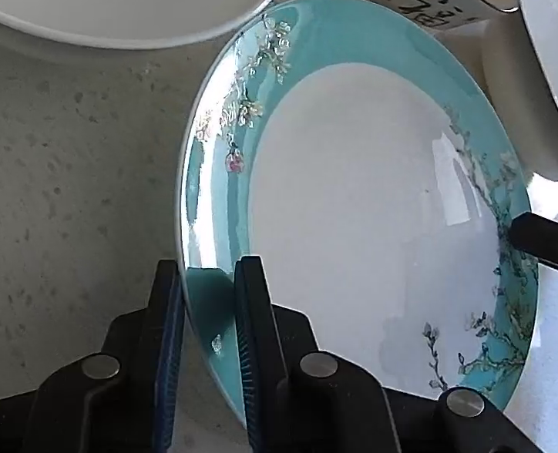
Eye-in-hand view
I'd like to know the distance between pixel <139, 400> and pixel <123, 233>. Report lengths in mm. 95
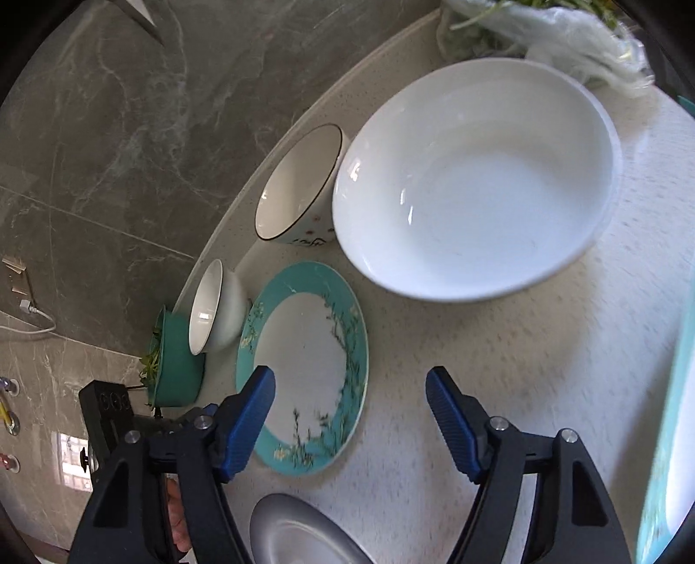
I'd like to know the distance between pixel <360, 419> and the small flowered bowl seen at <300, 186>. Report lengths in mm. 226
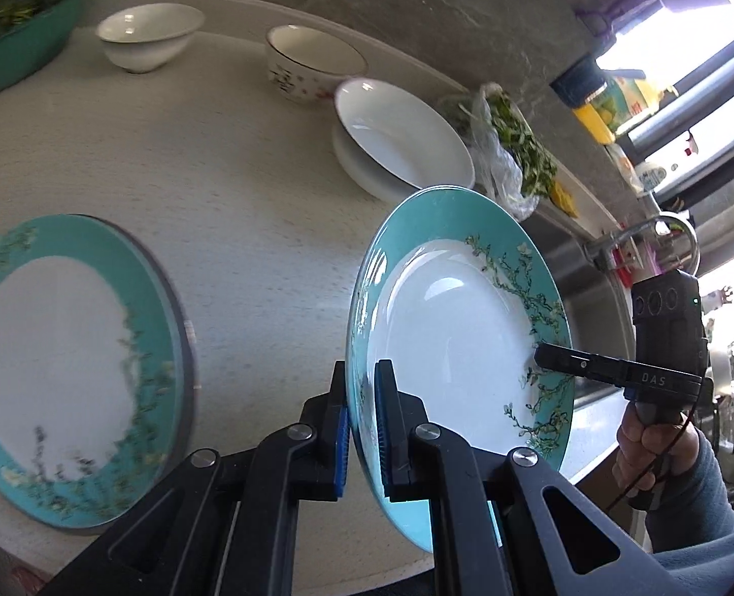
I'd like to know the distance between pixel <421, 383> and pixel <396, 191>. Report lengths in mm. 182
